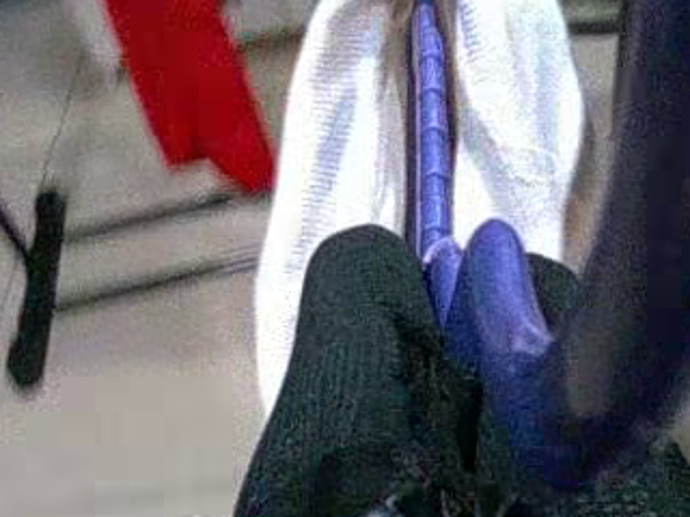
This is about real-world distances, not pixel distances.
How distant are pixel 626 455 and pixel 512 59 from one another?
8.7 cm

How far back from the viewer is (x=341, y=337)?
73 millimetres

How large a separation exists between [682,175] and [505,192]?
0.072 meters

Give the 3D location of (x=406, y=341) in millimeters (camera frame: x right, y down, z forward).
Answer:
(5, 7, 73)

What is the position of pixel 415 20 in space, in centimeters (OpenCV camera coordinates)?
(1.2, -3.9, 14.2)

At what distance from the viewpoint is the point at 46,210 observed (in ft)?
4.117

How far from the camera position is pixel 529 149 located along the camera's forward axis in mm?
131

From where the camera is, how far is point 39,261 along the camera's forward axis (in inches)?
46.73

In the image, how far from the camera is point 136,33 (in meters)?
0.911

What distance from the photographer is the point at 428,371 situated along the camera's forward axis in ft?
0.231

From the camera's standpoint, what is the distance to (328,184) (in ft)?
0.463

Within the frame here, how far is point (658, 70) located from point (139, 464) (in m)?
0.966

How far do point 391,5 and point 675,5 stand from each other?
0.095 metres

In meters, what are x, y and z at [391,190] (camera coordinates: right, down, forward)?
(0.007, -0.011, 0.142)

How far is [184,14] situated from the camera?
2.767 feet

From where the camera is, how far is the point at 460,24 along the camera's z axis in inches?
5.38
